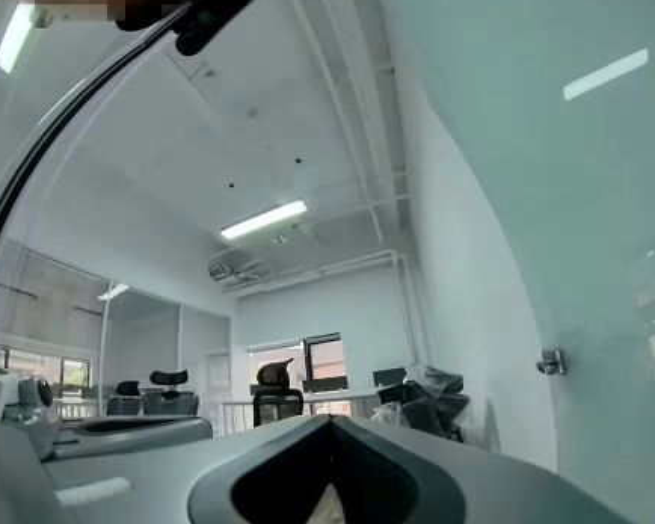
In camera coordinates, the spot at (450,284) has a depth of 2.00 metres.
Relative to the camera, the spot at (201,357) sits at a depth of 3.53 metres.
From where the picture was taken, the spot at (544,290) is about 0.52 metres away.
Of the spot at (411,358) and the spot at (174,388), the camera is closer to the spot at (174,388).
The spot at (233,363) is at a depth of 4.12 metres.
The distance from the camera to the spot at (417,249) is 3.84 metres.
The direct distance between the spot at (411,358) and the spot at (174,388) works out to 3.28 metres.
